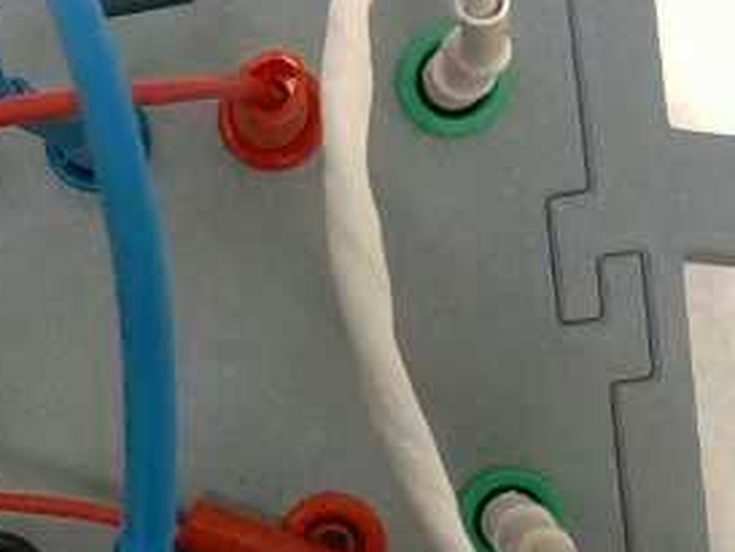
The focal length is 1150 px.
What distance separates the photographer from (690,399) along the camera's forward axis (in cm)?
15.9

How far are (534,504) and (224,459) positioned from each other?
0.040m

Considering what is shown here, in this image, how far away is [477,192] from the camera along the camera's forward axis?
0.511 ft

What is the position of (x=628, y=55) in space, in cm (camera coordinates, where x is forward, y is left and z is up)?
(15.7, -3.1, 2.7)

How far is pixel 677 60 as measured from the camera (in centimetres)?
24.9

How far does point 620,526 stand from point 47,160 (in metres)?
0.089

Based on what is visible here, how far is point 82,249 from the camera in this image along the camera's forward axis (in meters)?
0.150

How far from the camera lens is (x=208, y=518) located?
140 millimetres

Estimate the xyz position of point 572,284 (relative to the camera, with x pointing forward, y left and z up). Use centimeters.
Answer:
(15.7, -2.5, -0.2)

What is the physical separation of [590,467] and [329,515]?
3.4cm

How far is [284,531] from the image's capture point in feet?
0.470

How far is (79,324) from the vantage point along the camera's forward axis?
5.93 inches

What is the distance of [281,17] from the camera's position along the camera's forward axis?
0.153 metres

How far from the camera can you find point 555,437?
0.517 ft

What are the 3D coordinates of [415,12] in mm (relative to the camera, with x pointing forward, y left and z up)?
(154, -5, 33)

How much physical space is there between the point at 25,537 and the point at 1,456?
12mm
